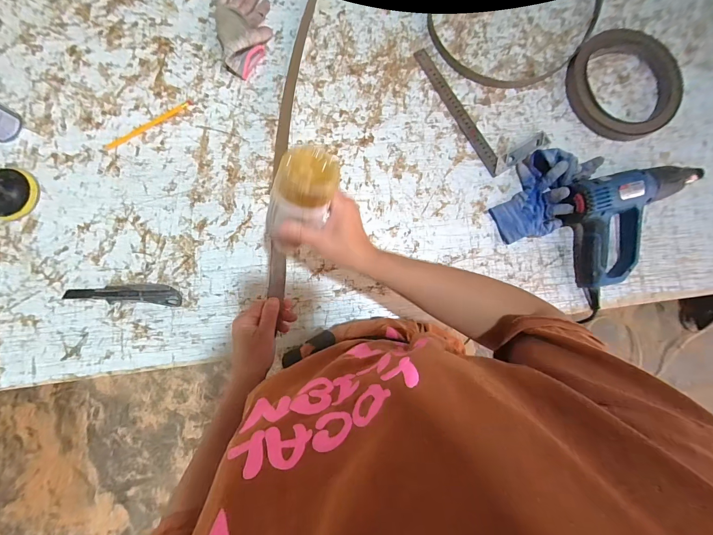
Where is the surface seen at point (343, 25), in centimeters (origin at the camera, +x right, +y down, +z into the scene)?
(-2.4, -47.9, 62.6)

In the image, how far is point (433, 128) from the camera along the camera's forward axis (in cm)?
61.1

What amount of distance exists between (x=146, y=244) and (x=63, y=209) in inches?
5.75

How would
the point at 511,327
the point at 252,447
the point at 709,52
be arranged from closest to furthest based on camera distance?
the point at 252,447 → the point at 511,327 → the point at 709,52

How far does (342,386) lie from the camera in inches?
12.37

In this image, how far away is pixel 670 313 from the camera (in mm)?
1013

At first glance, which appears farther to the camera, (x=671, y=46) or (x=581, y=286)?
(x=671, y=46)

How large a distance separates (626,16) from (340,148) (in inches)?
26.22

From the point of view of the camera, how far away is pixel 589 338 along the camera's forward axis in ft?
0.976

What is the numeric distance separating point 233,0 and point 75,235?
1.697 ft

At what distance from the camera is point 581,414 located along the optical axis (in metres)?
0.199

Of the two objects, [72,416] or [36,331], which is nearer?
[36,331]

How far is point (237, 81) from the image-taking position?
0.596 meters

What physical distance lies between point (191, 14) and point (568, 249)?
840mm

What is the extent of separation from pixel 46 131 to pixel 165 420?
39.54 inches

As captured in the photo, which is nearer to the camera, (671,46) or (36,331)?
(36,331)

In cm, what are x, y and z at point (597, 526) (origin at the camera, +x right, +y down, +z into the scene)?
(11.5, 12.3, 15.0)

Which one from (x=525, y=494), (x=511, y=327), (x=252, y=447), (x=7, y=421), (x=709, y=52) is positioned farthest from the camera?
(x=7, y=421)

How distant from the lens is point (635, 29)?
2.154ft

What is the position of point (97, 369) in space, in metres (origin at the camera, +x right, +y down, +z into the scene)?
(-0.416, 0.164, 0.509)

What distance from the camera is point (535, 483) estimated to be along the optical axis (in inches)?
6.73

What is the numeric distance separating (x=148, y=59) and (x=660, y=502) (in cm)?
85.0

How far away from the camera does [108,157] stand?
55.4 centimetres
